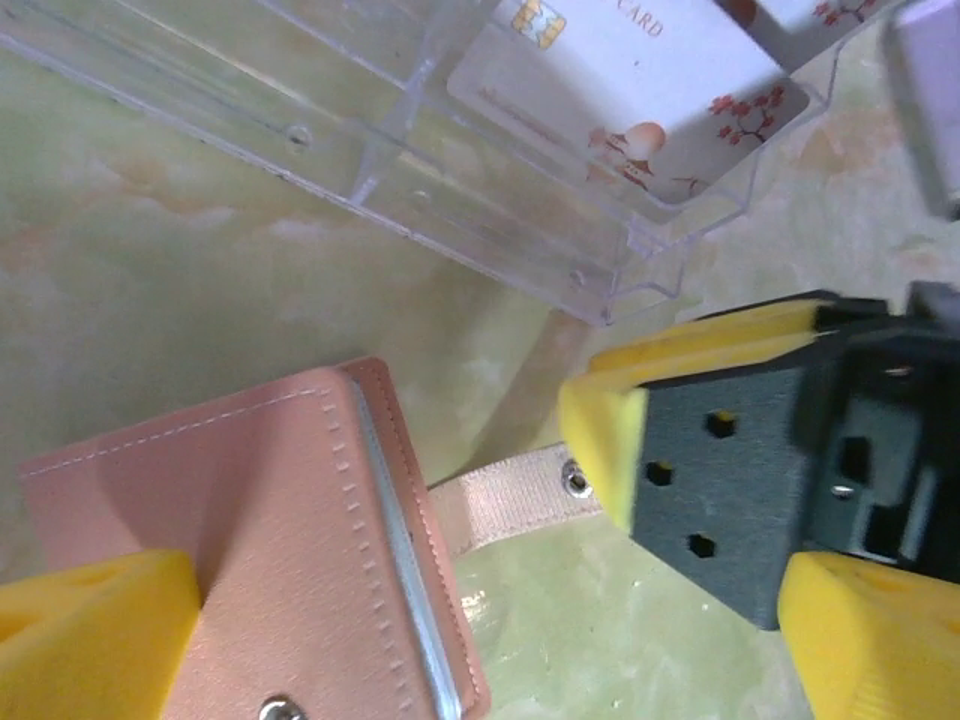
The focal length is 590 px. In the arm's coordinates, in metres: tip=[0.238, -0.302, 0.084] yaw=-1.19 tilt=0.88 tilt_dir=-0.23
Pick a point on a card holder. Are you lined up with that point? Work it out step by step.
Card holder: at (225, 540)
Going straight down, the gripper lands at: (336, 511)
Gap right in the image ≈ -0.035 m
Gap up in the image ≈ -0.001 m
Image right, in the arm's axes = (cos(yaw), sin(yaw)) = (cos(-1.19), sin(-1.19)) = (0.372, -0.928)
Image up, in the arm's axes = (-sin(yaw), cos(yaw)) = (0.928, 0.372)
Move = gap right × image right + gap up × image up = -0.035 × (0.372, -0.928) + (-0.001) × (0.928, 0.372) = (-0.014, 0.032) m
Goal = tip + move = (0.238, -0.302) + (-0.014, 0.032) = (0.224, -0.270) m
Distance to move = √((-0.014)² + 0.032²) = 0.035 m
Lined up (within 0.02 m)? 0.035 ≥ 0.02, so no
